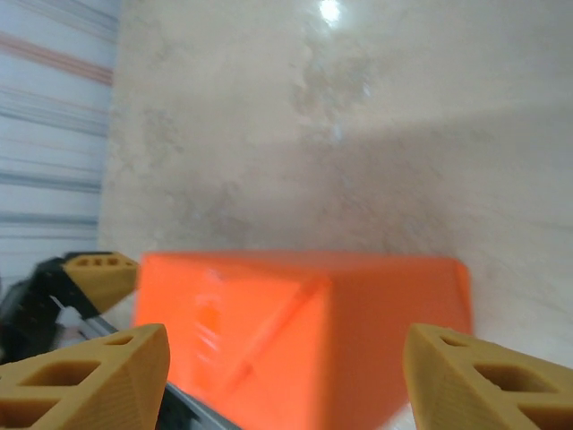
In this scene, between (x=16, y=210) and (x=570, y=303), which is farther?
(x=16, y=210)

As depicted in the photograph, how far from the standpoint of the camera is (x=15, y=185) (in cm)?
61.9

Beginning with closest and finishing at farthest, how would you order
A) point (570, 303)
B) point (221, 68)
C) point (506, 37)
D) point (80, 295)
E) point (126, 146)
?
point (570, 303) → point (506, 37) → point (80, 295) → point (221, 68) → point (126, 146)

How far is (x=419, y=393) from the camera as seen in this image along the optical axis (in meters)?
0.09

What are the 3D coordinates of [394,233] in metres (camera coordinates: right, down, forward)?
(0.084, 0.016, 0.268)

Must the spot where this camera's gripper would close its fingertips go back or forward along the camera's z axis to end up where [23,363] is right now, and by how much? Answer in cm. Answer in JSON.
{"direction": "back", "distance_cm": 2.3}

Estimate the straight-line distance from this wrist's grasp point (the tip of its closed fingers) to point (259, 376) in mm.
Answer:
55

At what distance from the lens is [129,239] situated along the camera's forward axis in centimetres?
57.9

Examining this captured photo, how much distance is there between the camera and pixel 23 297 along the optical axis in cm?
26.3

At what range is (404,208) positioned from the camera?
0.26 metres

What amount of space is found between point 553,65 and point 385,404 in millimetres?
212

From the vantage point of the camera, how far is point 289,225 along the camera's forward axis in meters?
0.34

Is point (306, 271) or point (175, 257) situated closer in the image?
point (306, 271)

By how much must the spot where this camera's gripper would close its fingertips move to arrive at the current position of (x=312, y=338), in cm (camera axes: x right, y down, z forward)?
(0.9, 1.0, 3.1)

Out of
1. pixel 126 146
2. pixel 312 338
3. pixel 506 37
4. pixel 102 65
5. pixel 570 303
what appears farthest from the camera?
pixel 102 65

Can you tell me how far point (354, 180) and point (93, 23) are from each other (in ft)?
2.20

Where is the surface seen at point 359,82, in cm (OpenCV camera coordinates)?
(6.3, -11.0, 29.6)

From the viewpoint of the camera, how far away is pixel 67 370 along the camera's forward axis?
73mm

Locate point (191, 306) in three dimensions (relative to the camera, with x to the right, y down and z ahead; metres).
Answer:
(-0.046, 0.047, 0.174)

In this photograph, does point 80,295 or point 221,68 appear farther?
point 221,68

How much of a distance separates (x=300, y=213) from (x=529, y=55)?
0.20 metres

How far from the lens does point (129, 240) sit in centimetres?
57.9

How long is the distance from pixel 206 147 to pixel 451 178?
300mm

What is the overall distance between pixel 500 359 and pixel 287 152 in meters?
0.29

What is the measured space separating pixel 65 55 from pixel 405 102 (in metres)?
0.67

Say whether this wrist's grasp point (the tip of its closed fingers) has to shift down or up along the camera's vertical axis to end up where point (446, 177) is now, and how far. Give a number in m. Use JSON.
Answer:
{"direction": "up", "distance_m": 0.058}

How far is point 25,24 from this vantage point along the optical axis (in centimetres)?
60.7
